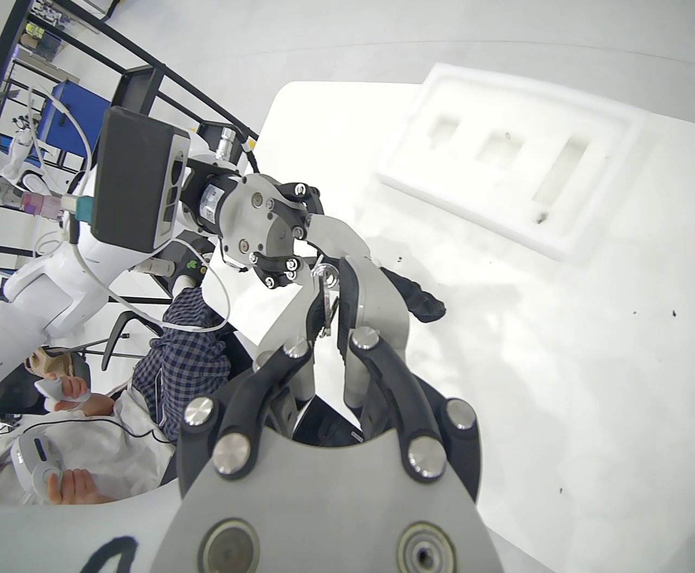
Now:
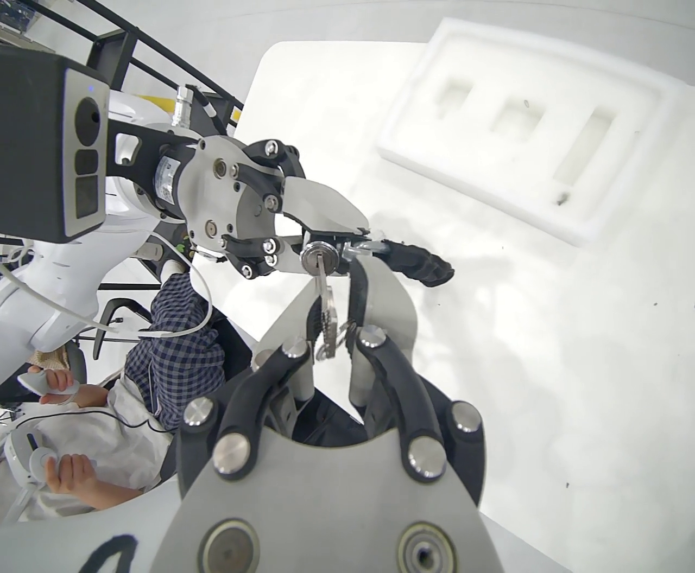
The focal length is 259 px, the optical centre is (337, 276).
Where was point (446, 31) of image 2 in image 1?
[437, 74]
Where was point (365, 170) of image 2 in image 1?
[366, 194]
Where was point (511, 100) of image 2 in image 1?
[494, 132]
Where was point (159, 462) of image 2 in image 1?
[161, 473]
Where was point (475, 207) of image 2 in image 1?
[465, 226]
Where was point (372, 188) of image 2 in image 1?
[372, 209]
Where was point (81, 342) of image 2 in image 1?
[88, 355]
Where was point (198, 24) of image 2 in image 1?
[217, 60]
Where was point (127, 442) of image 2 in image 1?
[131, 452]
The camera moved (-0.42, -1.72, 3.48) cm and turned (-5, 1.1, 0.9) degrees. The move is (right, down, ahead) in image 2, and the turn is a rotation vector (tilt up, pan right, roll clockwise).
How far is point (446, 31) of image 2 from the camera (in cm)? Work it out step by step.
Same point in image 1: (437, 74)
Lens distortion: too large to triangulate
Depth ≈ 33.2 cm
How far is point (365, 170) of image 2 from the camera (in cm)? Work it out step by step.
Same point in image 1: (366, 194)
Lens distortion: small
Without the rotation = (366, 194) rotated by (5, -1.1, -0.9) degrees = (360, 168)
Shift in x = 360 - 365 = -5 px, too small to triangulate
Depth ≈ 43.5 cm
